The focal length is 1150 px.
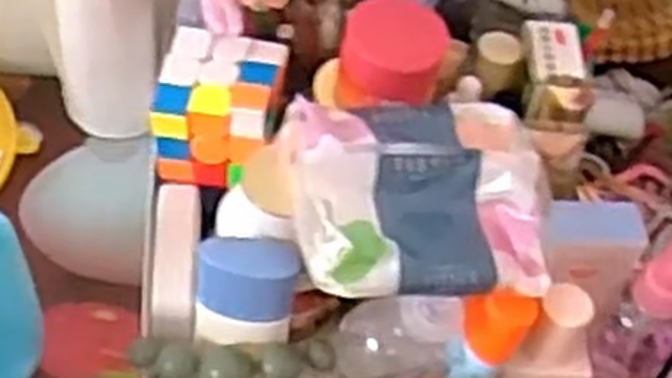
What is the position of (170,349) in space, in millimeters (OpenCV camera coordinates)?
(-76, 74, 528)

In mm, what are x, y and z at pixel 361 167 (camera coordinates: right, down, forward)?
(10, -9, 481)

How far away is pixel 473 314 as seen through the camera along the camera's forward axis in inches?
20.65

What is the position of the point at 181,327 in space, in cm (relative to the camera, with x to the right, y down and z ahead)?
(-7.3, 6.5, 53.5)

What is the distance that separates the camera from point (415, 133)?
518 mm

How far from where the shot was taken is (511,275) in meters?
0.505

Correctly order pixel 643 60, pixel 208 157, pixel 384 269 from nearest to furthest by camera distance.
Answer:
pixel 384 269 → pixel 208 157 → pixel 643 60

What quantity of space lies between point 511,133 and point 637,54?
0.139m

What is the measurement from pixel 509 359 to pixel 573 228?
69 mm

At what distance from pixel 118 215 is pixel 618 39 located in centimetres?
29.3

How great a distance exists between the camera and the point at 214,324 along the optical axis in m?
0.544

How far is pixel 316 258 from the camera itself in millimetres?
477

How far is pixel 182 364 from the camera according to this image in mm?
522

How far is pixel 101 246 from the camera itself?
63.9cm

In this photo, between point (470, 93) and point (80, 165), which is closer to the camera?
point (470, 93)

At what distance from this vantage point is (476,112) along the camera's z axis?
1.721ft

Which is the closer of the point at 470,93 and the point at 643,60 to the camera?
the point at 470,93

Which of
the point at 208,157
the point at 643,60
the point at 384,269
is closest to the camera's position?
the point at 384,269

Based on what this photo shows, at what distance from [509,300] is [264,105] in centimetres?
14.5

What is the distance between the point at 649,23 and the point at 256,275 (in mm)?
269

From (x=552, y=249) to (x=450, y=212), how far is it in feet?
0.247

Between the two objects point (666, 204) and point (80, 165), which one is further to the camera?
point (80, 165)

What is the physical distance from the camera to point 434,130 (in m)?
0.518
